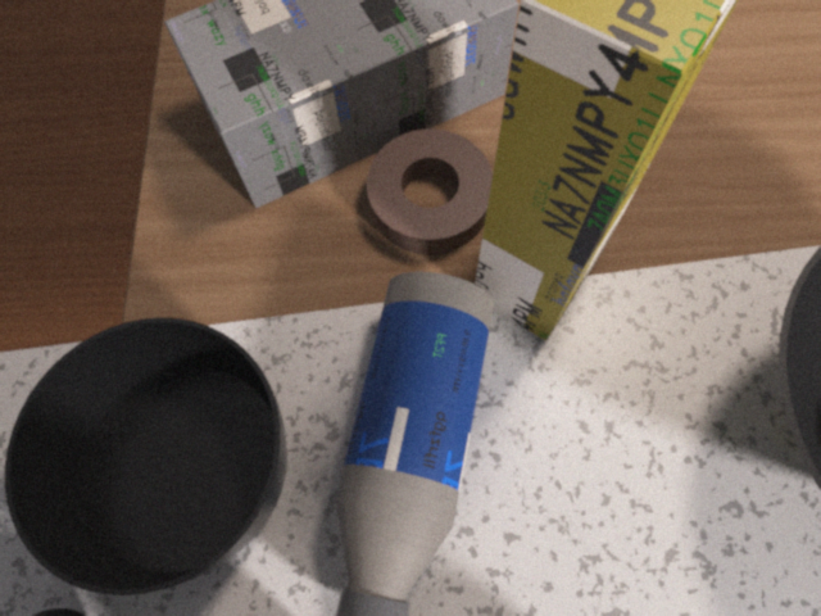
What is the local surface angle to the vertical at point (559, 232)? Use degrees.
0 degrees

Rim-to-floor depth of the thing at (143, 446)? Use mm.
50 millimeters

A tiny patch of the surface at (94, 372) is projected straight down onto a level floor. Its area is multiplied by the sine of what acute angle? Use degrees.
8 degrees

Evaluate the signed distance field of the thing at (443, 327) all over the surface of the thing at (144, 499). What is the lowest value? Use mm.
26 millimeters

